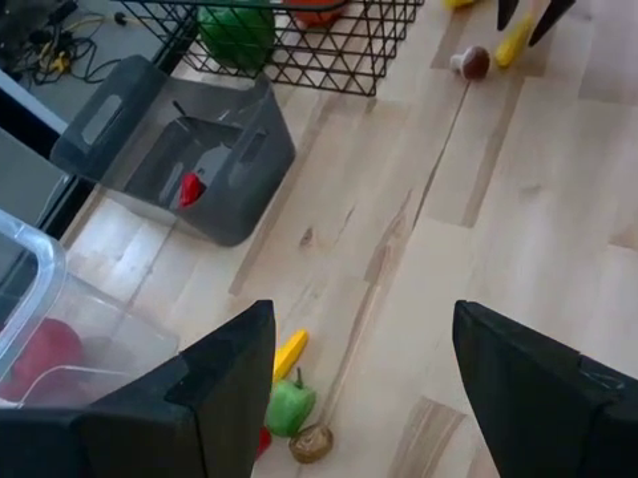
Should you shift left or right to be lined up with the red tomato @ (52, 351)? Left.
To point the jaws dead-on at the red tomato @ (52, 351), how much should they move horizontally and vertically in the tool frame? 17.1 centimetres to the left, 9.0 centimetres down.
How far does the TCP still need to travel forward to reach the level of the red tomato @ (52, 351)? 11.6 centimetres.
